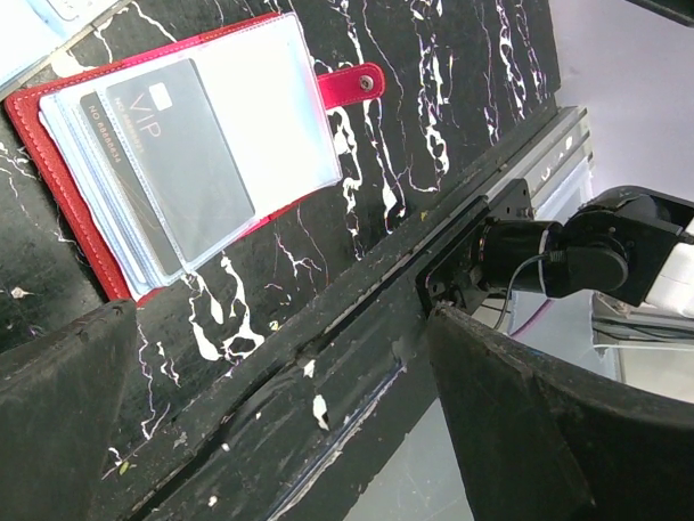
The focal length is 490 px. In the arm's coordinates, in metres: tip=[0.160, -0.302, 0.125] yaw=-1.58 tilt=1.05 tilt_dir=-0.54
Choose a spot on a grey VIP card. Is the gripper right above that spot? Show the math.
Grey VIP card: at (160, 105)
Going straight down, the gripper lands at: (136, 288)
Offset right in the image ≈ 0.009 m
Offset up in the image ≈ 0.083 m
Image right, in the arm's axes = (cos(yaw), sin(yaw)) = (cos(-1.58), sin(-1.58)) = (-0.009, -1.000)
Image up, in the arm's axes = (-sin(yaw), cos(yaw)) = (1.000, -0.009)
Move = offset right * image right + offset up * image up = 0.009 * (-0.009, -1.000) + 0.083 * (1.000, -0.009) = (0.083, -0.010) m
Target = tip + move = (0.160, -0.302) + (0.083, -0.010) = (0.243, -0.312) m
Distance to move = sqrt(0.083^2 + (-0.010)^2) = 0.084 m
Lined up (within 0.02 m)? 0.084 >= 0.02, so no
